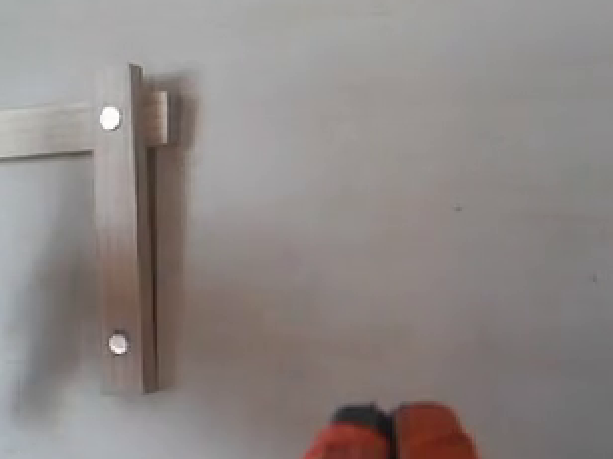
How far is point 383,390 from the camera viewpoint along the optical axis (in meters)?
0.29

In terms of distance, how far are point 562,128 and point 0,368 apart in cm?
21.5

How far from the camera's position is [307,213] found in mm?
306

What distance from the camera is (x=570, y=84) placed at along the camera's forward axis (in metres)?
0.27

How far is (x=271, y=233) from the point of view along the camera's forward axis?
312 mm

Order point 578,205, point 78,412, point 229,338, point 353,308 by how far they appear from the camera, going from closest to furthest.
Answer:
point 578,205 < point 353,308 < point 229,338 < point 78,412

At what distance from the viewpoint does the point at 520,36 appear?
0.909 feet

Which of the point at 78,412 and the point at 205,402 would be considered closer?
the point at 205,402

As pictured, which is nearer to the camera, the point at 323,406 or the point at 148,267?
the point at 323,406

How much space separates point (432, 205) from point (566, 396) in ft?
0.22

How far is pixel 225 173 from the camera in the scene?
0.32 metres

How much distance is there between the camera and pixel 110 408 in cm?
33.5

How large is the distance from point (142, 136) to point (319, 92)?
6.3 centimetres

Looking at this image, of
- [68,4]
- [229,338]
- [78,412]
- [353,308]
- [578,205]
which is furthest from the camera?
[68,4]

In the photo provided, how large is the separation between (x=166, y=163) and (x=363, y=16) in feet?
0.28

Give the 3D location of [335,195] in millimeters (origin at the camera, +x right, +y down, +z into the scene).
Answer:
(9, -10, 302)

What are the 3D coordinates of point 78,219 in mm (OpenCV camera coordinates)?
(-78, -4, 350)

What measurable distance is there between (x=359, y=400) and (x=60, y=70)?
16.7 centimetres

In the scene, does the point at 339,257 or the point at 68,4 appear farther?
the point at 68,4

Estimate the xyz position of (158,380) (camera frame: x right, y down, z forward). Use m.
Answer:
(-0.048, 0.049, 0.326)

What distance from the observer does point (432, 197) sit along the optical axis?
0.935 feet

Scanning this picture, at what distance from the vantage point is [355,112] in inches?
11.87

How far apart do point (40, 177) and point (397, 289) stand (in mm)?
146
